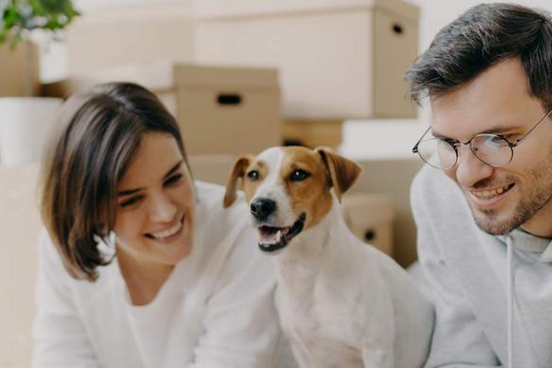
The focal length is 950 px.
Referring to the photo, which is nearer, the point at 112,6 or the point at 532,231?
the point at 532,231

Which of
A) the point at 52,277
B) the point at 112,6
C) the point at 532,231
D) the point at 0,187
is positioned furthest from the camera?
the point at 112,6

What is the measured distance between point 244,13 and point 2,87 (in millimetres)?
725

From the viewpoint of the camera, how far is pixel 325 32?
2.62 metres

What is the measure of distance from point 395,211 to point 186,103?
2.69 ft

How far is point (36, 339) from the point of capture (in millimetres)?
1648

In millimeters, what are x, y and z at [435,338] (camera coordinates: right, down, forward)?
(272, 264, 1648)

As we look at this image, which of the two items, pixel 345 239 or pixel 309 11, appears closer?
pixel 345 239

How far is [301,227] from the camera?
1.44 metres

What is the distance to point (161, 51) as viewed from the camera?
289 centimetres

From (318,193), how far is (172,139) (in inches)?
9.9

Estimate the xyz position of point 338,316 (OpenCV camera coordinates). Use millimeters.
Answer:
(98, 208, 1503)

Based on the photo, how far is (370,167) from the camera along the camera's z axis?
111 inches

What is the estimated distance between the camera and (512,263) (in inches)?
56.9

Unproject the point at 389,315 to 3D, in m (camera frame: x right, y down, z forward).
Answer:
(0.18, 0.21, 1.55)

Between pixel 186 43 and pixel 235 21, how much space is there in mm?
190

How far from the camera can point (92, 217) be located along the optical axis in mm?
1440

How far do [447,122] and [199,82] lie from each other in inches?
45.2

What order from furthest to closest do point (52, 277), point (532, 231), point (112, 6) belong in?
point (112, 6) > point (52, 277) > point (532, 231)

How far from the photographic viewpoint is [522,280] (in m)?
1.44

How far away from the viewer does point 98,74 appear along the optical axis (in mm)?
2500

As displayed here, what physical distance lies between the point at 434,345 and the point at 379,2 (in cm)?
120

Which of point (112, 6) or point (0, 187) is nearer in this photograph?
point (0, 187)
